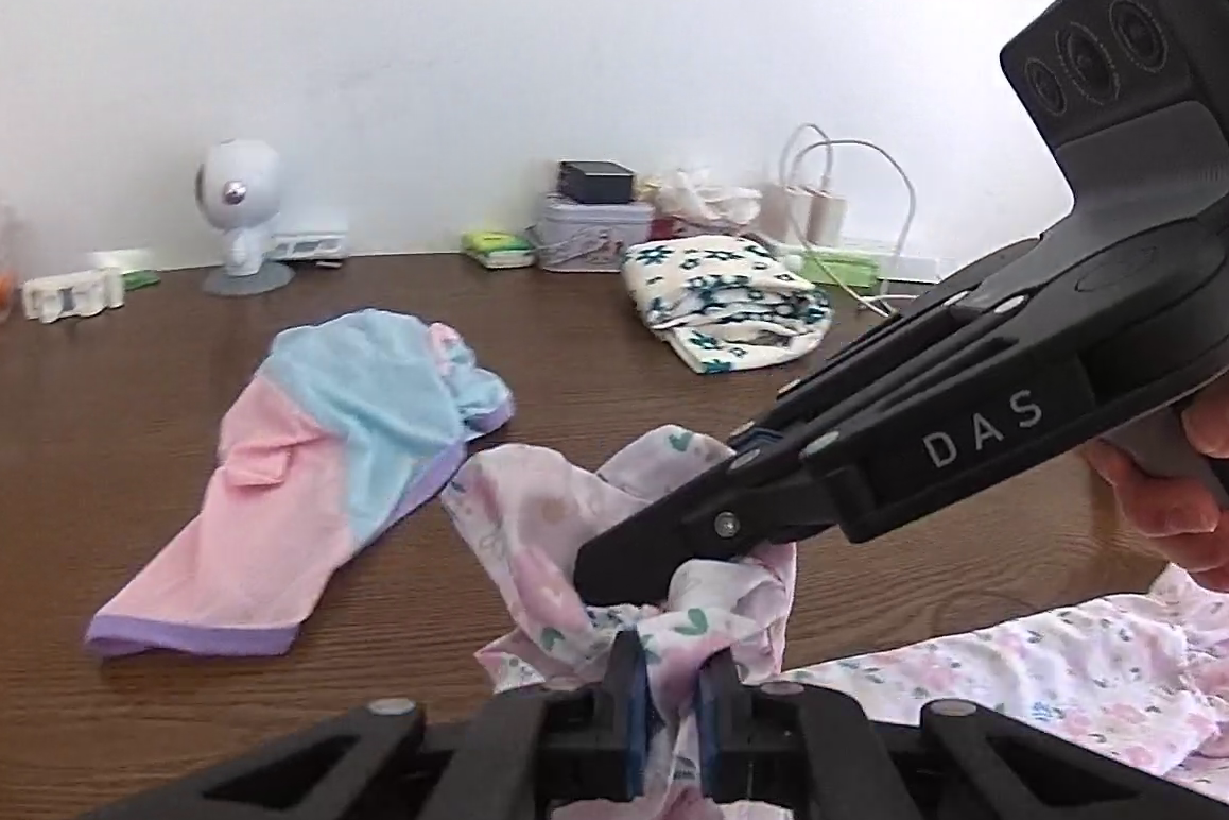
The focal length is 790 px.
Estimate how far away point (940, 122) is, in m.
0.834
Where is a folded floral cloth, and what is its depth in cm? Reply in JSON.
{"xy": [724, 302], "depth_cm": 59.9}
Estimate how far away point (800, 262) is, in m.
0.784
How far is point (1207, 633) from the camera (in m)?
0.321
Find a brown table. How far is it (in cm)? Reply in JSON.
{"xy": [34, 546], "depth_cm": 30.4}
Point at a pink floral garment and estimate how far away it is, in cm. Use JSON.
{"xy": [1138, 695], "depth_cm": 30.6}
